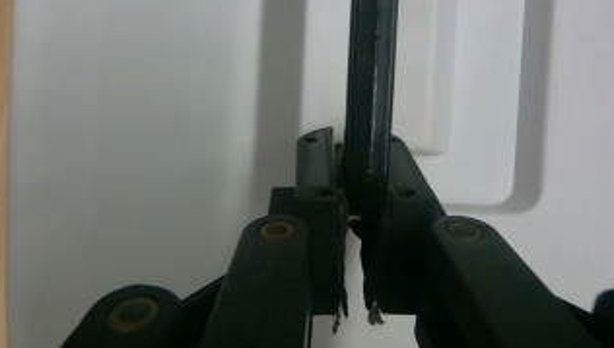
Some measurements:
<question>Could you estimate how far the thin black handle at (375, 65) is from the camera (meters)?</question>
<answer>0.082</answer>
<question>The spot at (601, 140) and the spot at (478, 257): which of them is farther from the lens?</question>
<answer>spot at (601, 140)</answer>
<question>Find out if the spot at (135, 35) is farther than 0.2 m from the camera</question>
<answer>Nope.</answer>
